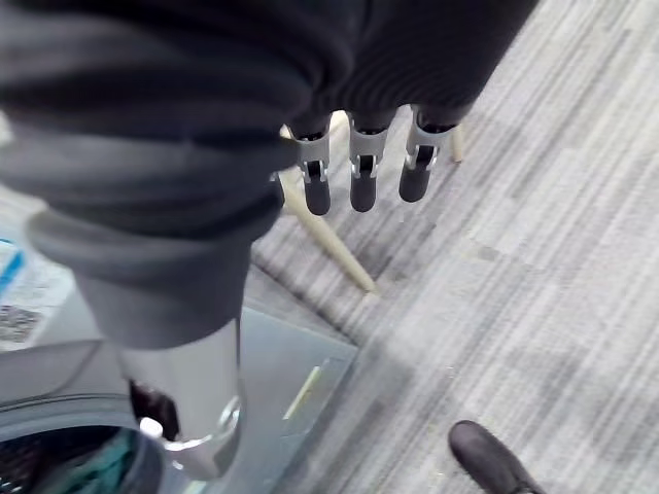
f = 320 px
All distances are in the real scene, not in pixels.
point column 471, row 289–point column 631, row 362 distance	10.1in
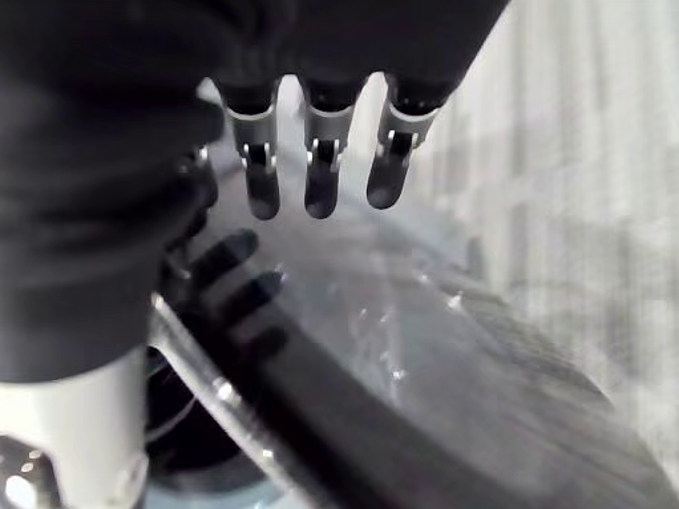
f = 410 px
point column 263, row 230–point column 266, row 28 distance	6.9in
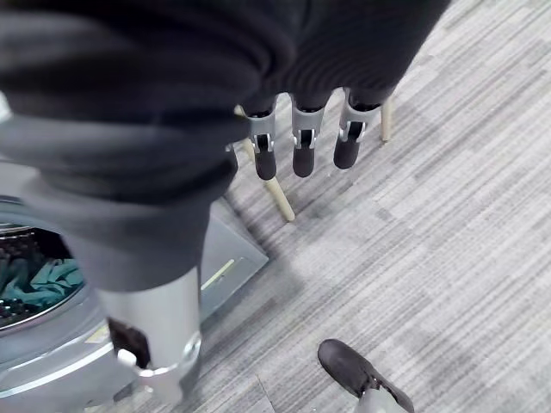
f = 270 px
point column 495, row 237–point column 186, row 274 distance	29.0in
